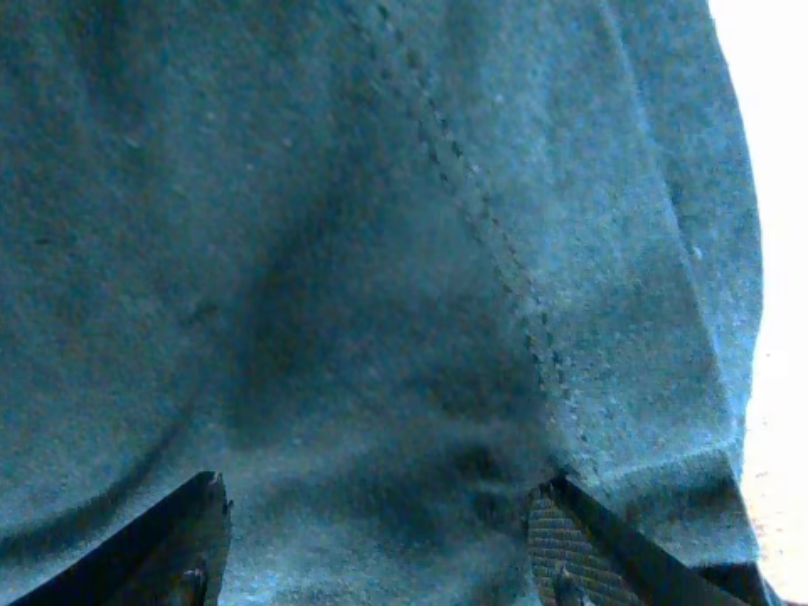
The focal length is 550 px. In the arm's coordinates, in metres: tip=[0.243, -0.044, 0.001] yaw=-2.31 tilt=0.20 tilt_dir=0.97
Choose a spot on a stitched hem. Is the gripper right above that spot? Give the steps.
Stitched hem: at (520, 320)
Spot straight below the gripper: (385, 475)
Gap right in the image ~ 0.020 m
Gap up in the image ~ 0.036 m
Image right, in the arm's axes = (cos(yaw), sin(yaw)) = (cos(-2.31), sin(-2.31)) = (-0.674, -0.739)
Image up, in the arm's axes = (-sin(yaw), cos(yaw)) = (0.739, -0.674)
Move = gap right * image right + gap up * image up = 0.020 * (-0.674, -0.739) + 0.036 * (0.739, -0.674) = (0.013, -0.039) m
Goal = tip + move = (0.243, -0.044) + (0.013, -0.039) = (0.256, -0.083) m
Length of the move = sqrt(0.013**2 + (-0.039)**2) = 0.041 m
Lined up (within 0.02 m)? 0.041 >= 0.02, so no
